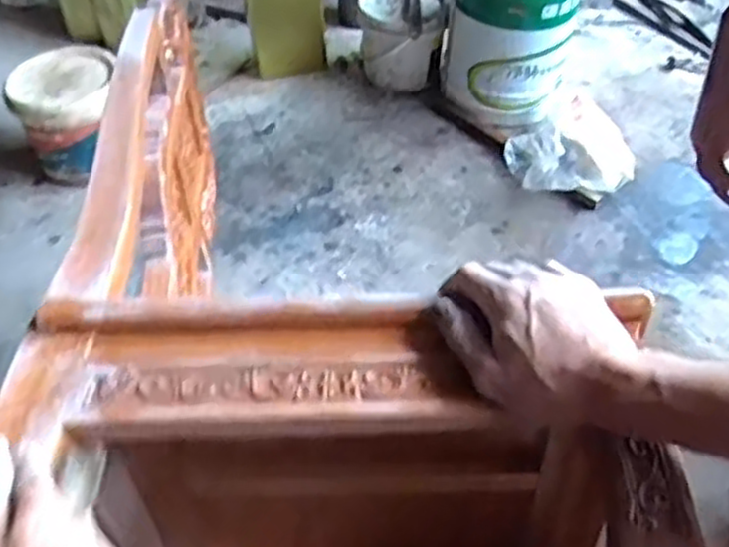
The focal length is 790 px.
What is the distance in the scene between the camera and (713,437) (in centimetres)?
40.9

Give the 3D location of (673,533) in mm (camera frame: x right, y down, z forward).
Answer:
(171, 143, 438)

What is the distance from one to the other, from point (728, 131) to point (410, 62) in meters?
0.66

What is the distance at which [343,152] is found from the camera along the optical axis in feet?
5.11

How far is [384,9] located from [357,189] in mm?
391

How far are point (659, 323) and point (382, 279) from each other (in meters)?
0.47

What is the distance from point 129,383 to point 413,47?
1168 mm

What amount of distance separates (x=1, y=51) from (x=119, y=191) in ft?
4.48

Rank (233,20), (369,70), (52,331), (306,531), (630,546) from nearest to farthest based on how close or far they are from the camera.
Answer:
(630,546)
(52,331)
(306,531)
(369,70)
(233,20)

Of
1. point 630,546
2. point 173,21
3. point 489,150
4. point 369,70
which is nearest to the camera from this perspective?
point 630,546

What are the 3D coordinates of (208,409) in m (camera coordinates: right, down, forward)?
(-0.096, 0.083, 0.508)

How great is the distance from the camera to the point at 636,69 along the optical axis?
174.0 centimetres

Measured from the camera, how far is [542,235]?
142.6cm

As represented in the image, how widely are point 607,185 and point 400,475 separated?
91.5cm

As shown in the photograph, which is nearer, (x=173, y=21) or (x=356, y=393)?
(x=356, y=393)

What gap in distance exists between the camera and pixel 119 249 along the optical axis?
0.59m

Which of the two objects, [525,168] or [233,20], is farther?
[233,20]

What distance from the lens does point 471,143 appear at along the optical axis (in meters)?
1.56

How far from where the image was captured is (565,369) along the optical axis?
1.507 ft

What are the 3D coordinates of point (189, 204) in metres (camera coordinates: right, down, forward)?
(-0.217, -0.088, 0.994)

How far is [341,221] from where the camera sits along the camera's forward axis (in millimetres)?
1441

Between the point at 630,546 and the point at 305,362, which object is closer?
the point at 630,546

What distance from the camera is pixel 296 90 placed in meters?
1.69
